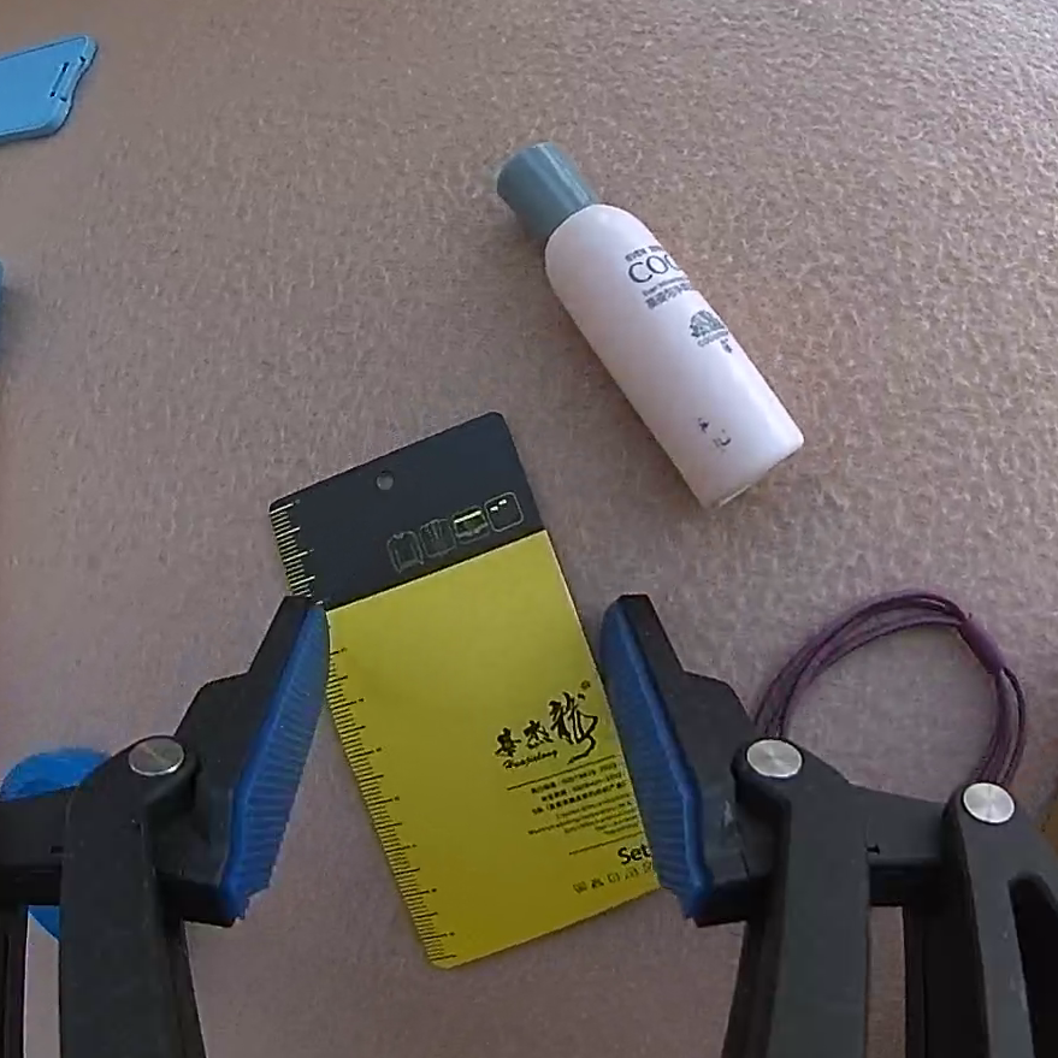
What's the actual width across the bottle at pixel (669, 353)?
Looks like 2.0 cm.
